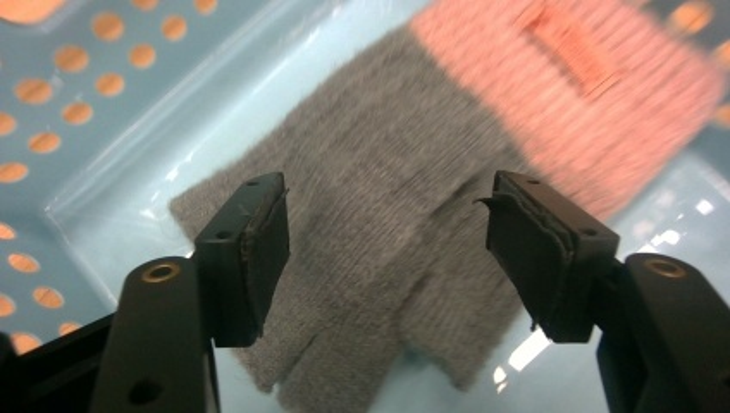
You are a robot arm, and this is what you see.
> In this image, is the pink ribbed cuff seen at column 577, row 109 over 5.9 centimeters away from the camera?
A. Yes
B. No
A.
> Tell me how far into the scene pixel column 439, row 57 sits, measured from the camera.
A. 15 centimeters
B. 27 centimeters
A.
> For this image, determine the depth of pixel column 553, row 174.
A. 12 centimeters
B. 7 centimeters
A.
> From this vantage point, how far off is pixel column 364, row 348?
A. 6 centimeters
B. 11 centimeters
B.
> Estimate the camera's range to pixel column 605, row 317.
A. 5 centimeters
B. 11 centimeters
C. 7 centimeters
C.
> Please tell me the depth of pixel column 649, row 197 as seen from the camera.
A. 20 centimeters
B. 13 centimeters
B.
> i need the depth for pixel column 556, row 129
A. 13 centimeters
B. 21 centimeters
A.
